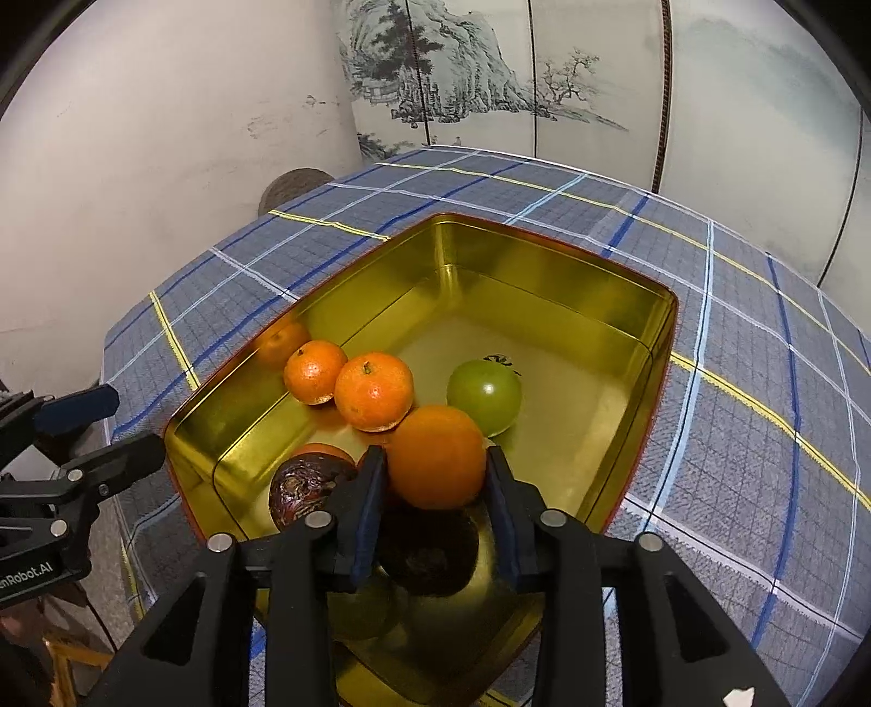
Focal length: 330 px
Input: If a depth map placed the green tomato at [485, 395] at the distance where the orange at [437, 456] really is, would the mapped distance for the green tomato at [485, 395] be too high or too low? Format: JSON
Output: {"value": "too low"}
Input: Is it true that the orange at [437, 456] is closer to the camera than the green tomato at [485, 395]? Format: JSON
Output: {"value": "yes"}
